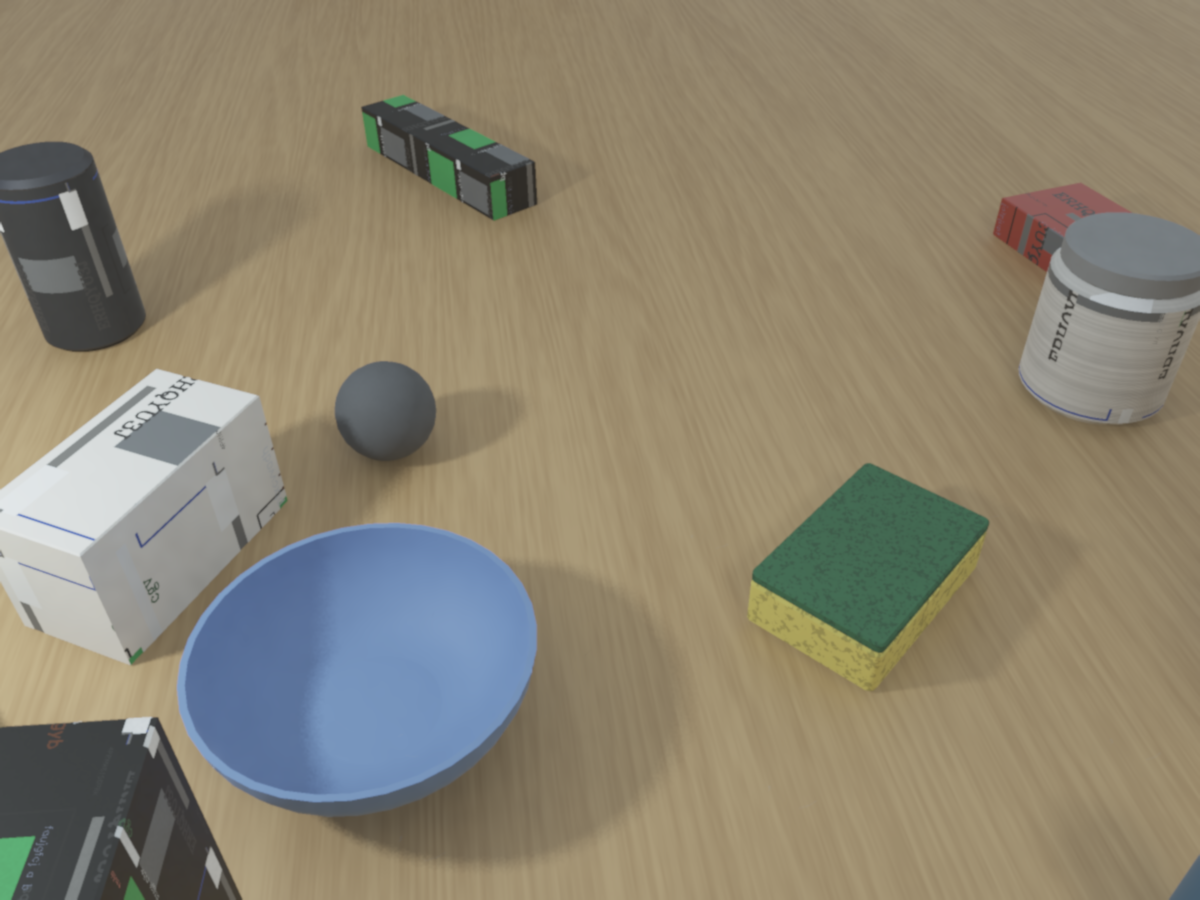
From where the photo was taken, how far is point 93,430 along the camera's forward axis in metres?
0.502

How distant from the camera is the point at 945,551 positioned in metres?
0.487

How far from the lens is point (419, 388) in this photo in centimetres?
57.2

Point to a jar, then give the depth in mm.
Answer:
(1114, 318), 566 mm

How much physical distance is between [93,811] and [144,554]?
0.282 metres

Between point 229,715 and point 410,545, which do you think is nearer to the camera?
point 229,715

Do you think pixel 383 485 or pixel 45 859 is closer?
pixel 45 859

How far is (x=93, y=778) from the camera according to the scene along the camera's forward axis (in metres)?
0.217

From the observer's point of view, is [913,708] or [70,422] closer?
[913,708]

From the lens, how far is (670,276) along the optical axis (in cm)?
75.7

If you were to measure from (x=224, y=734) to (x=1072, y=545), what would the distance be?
0.422 metres

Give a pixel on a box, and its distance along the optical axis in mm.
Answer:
[451,156], 835 mm

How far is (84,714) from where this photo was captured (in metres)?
0.461

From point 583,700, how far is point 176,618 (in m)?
0.206

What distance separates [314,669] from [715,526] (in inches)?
8.52

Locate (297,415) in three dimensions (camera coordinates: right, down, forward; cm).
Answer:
(-18.5, -2.1, 63.1)

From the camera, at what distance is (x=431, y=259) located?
780 millimetres

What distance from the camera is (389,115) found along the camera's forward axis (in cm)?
90.3

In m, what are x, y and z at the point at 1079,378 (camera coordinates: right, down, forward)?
(0.278, -0.041, 0.597)
